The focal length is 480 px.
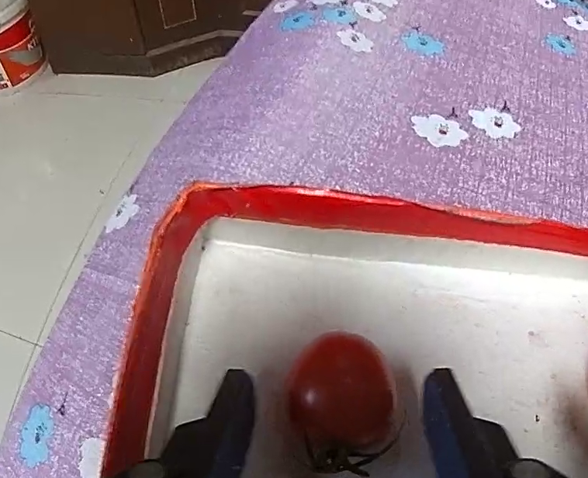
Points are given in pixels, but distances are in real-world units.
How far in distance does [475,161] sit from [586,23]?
199 millimetres

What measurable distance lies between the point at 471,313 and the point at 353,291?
1.67 inches

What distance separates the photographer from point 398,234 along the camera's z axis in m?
0.158

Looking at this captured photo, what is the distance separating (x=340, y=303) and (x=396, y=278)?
2.2 centimetres

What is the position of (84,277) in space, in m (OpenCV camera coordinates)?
(-0.088, 0.015, 0.186)

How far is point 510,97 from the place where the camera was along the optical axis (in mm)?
236

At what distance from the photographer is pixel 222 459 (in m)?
0.087

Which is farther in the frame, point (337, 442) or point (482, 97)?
point (482, 97)

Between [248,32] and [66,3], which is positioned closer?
[248,32]

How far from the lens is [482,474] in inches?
2.87

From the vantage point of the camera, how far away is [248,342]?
151 millimetres

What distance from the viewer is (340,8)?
0.872 ft

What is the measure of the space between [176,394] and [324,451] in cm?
5.2

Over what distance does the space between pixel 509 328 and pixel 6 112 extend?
1.721 m

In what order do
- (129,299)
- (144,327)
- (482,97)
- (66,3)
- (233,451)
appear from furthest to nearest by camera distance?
(66,3)
(482,97)
(129,299)
(144,327)
(233,451)

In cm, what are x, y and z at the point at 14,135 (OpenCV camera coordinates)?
(-91.4, -34.0, 134.0)

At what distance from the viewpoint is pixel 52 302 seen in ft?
3.370

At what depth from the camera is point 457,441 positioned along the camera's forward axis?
84 millimetres

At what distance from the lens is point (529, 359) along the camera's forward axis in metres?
0.148

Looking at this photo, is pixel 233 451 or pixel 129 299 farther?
pixel 129 299

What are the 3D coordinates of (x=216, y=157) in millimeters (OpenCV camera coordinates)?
(-34, -35, 203)

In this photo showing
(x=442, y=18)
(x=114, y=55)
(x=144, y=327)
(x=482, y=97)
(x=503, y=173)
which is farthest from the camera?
(x=114, y=55)

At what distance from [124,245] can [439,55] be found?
19.9 cm
